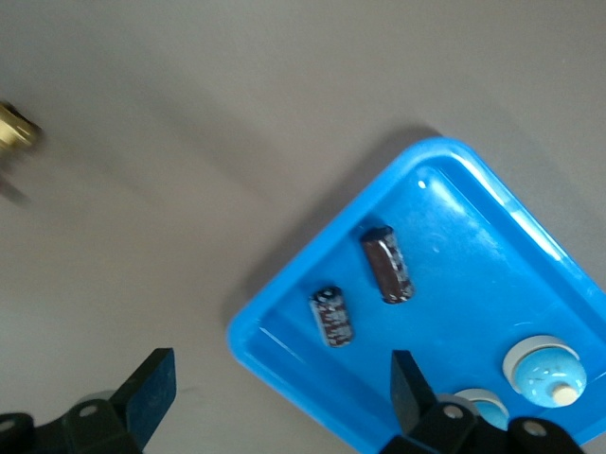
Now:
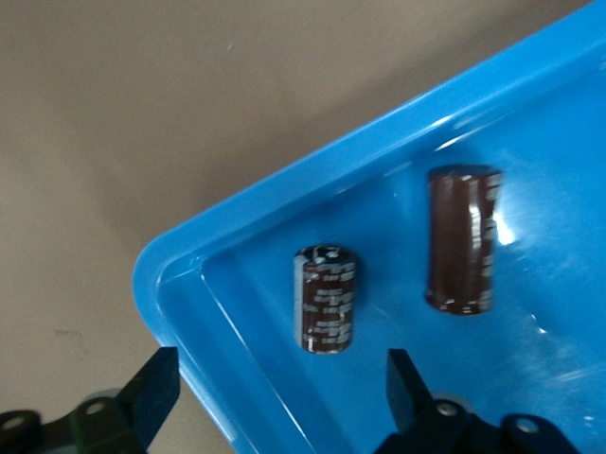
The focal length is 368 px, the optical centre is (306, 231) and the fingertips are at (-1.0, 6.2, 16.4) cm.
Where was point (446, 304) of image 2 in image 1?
[393, 299]
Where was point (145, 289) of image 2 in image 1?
[237, 348]
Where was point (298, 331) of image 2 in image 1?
[324, 338]
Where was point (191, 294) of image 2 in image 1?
[260, 340]
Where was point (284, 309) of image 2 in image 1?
[313, 329]
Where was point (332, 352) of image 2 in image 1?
[346, 343]
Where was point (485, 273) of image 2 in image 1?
[403, 279]
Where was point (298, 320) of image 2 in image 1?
[322, 333]
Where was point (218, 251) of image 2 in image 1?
[266, 311]
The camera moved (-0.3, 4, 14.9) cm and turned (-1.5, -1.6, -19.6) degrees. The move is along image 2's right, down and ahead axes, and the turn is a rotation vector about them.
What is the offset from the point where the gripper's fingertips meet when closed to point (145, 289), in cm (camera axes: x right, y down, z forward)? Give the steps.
Same point in image 1: (237, 348)
Lens distortion: small
Corrected for the turn = (237, 348) rotated by (1.5, 1.6, 19.6) degrees = (215, 309)
Shift in x = 215 − 145 = 70 px
Pixels from centre = 215 − 306 = -91 px
Depth = (focal length × move right − pixels from centre × move ahead) ÷ shift = (368 × (-0.3) − (-91) × 14.9) ÷ 70 = (-110.4 − (-1355.9)) ÷ 70 = 1245.5 ÷ 70 = 17.8 cm
Right of the camera = (x − centre x) × depth ÷ focal length = (145 − 306) × 17.8 ÷ 368 = -7.8 cm
Down from the camera = (y − centre y) × depth ÷ focal length = (289 − 231) × 17.8 ÷ 368 = 2.8 cm
From the fingertips = (right, down, depth) − fingertips = (-7.8, 2.8, 17.8) − (-1.0, 6.2, 16.4) = (-6.8, -3.4, 1.4) cm
Would closing now pinch that exact spot? no
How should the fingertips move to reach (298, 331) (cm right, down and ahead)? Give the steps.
Same point in image 1: (324, 338)
Lens distortion: small
Corrected for the turn = (324, 338) rotated by (1.5, 1.6, 19.6) degrees = (299, 329)
Shift in y = 329 − 331 = -2 px, too small to triangulate
Depth by eye ≈ 17.3 cm
Right of the camera = (x − centre x) × depth ÷ focal length = (298 − 306) × 17.3 ÷ 368 = -0.4 cm
Down from the camera = (y − centre y) × depth ÷ focal length = (331 − 231) × 17.3 ÷ 368 = 4.7 cm
From the fingertips = (right, down, depth) − fingertips = (-0.4, 4.7, 17.3) − (-1.0, 6.2, 16.4) = (0.6, -1.5, 0.9) cm
Would closing now pinch that exact spot? maybe
